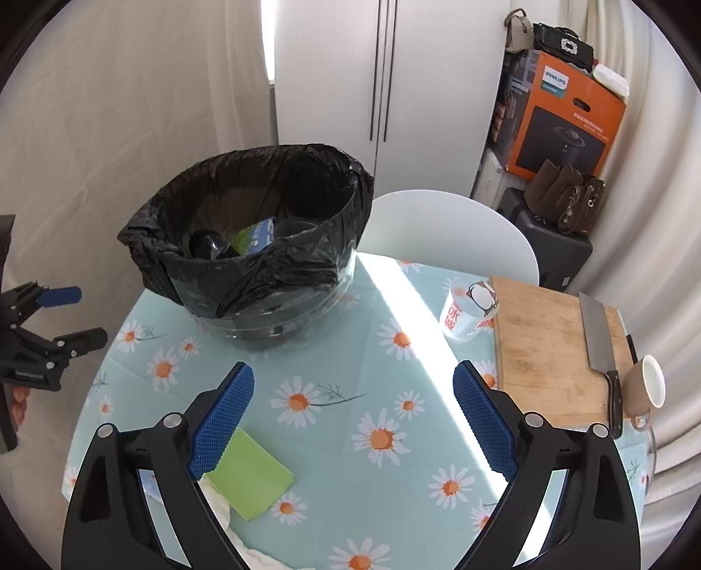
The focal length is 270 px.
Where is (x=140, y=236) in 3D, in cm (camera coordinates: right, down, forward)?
(-18.4, -4.9, 18.2)

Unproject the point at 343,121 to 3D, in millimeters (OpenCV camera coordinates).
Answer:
(-30, -781, 1063)

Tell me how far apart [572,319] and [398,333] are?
1.069 feet

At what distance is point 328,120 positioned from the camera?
1.07 meters

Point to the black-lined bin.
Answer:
[244, 228]

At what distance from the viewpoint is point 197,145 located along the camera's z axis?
0.66m

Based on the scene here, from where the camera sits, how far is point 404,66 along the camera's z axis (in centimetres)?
80.8

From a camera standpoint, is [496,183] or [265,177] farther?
[496,183]

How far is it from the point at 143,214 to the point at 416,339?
1.188ft

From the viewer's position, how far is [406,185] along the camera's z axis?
1.26 m

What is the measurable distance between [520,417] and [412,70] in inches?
48.43

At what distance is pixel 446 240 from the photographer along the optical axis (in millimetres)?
495

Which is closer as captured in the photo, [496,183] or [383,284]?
[383,284]

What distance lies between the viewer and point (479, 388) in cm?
8.6

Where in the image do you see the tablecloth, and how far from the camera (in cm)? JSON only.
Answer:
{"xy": [351, 395], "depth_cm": 30.4}

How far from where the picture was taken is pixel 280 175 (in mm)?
351

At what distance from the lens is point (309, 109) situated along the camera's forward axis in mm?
1036

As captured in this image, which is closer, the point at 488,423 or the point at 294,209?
the point at 488,423

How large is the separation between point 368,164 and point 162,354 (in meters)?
1.20
